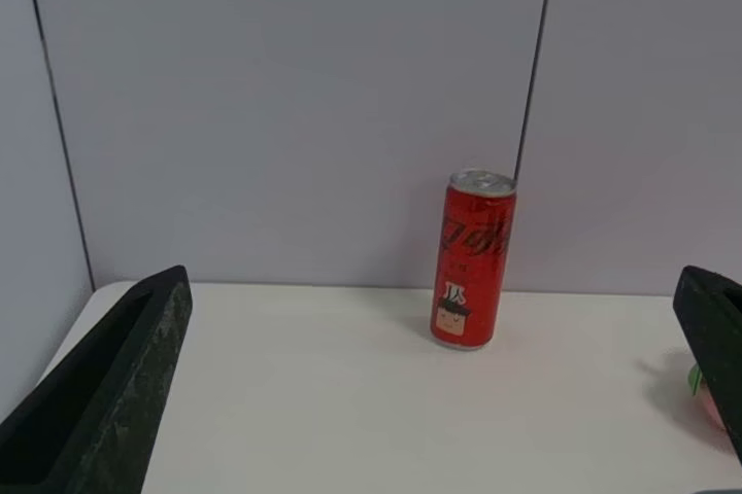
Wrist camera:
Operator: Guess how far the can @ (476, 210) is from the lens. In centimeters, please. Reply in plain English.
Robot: Relative to the camera, the can @ (476, 210) sits at a depth of 51.2 centimeters.
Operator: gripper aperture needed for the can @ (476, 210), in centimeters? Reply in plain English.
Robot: The estimated width of the can @ (476, 210) is 5.4 centimeters.
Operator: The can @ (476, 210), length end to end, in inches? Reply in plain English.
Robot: The physical length of the can @ (476, 210) comes to roughly 6.0 inches.
